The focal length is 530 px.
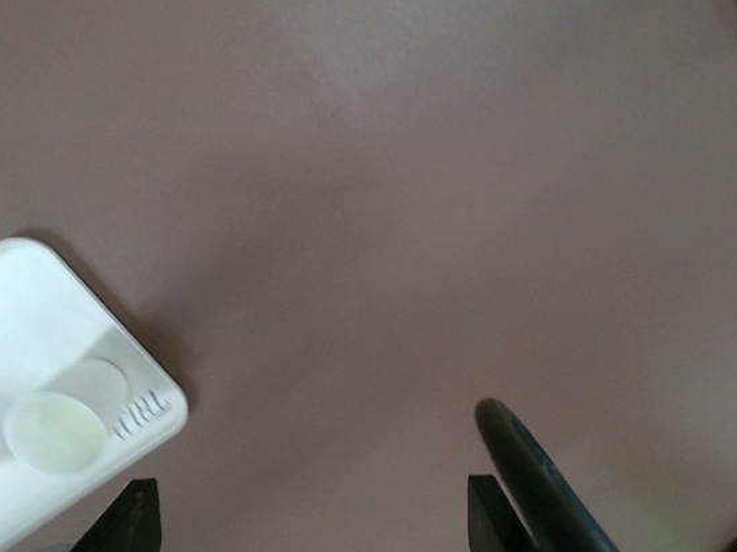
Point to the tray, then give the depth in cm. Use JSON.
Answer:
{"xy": [7, 306], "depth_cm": 43.3}

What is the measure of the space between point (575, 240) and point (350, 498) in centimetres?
33.0

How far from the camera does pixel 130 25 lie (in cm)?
38.4

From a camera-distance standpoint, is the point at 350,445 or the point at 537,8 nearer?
the point at 537,8

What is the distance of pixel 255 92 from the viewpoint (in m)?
0.407

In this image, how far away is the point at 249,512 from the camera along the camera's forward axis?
518 mm

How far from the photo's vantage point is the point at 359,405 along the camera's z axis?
0.493 meters

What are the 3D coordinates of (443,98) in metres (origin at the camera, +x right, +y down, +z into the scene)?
(0.059, -0.141, 0.422)

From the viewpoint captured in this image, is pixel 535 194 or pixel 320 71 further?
pixel 535 194

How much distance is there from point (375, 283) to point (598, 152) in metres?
0.215

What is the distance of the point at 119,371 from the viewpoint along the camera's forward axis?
0.461 meters

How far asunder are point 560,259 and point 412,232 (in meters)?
0.135

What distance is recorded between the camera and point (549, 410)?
0.513 meters

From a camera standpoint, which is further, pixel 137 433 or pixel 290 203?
pixel 137 433

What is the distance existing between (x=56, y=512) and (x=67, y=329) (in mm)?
199

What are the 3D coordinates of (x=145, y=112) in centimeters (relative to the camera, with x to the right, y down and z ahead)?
(-17.3, -12.7, 40.3)

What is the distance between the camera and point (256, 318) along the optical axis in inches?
18.11

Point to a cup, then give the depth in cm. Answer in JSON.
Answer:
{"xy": [53, 433], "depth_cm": 39.9}

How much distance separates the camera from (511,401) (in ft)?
1.658
